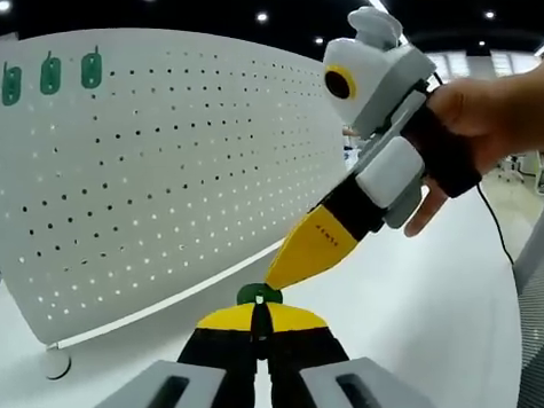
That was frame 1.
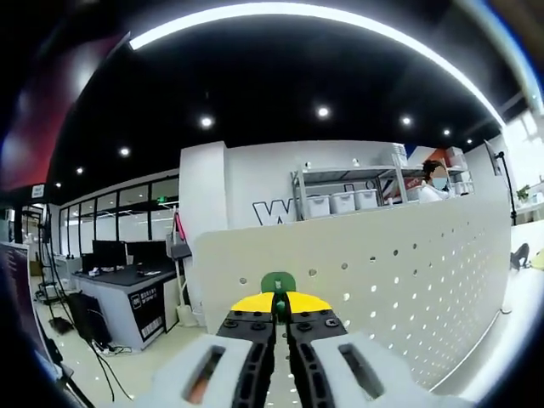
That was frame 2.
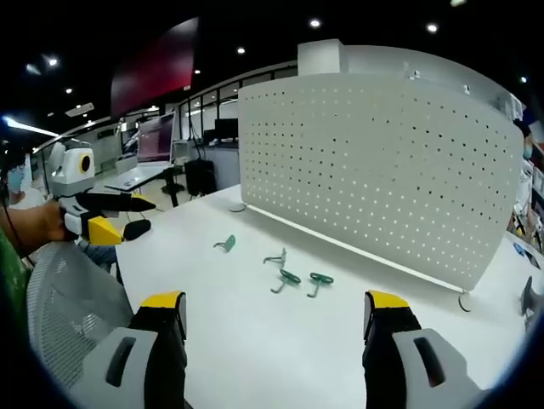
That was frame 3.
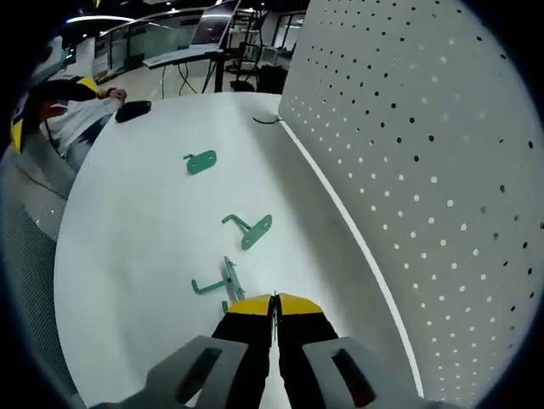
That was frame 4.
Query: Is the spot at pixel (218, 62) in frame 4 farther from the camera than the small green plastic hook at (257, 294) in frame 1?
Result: Yes
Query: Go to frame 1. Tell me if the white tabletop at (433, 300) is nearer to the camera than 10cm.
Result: No
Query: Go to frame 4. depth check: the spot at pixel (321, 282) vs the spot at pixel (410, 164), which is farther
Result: spot at pixel (321, 282)
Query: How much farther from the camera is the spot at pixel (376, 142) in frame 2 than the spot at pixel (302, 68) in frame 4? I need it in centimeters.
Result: 268.9
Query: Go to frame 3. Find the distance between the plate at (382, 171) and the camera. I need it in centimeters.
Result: 28.0
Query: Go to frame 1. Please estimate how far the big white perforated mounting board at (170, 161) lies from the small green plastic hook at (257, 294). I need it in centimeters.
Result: 22.0
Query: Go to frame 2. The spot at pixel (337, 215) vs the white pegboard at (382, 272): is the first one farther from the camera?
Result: Yes
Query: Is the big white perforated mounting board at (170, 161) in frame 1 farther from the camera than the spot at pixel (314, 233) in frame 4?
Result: Yes
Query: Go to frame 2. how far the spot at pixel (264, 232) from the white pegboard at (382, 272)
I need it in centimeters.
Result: 10.3
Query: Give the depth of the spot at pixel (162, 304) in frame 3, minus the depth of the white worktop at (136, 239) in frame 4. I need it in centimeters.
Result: -7.1
